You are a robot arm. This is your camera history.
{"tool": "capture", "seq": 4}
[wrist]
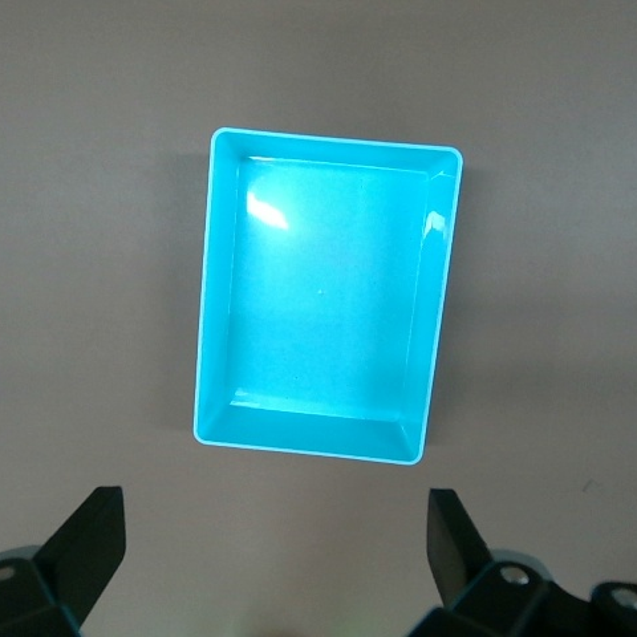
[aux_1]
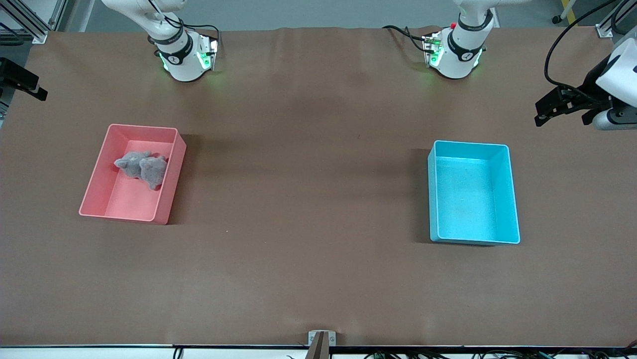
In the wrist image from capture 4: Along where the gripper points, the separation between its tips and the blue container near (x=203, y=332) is 0.368 m.
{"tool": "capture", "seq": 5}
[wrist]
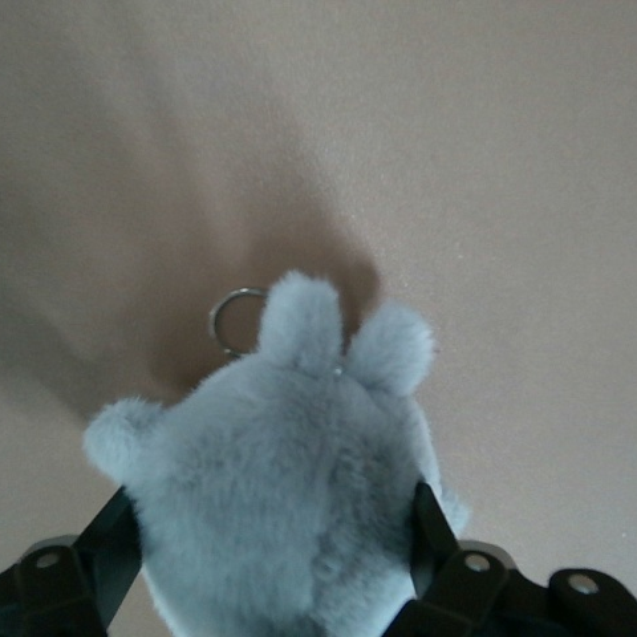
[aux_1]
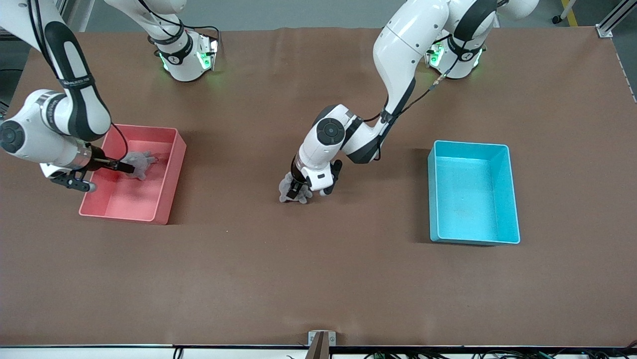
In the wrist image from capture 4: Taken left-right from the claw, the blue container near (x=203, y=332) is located 0.098 m to the left.
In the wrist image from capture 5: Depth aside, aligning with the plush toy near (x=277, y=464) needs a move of 0.003 m to the right and 0.030 m up.
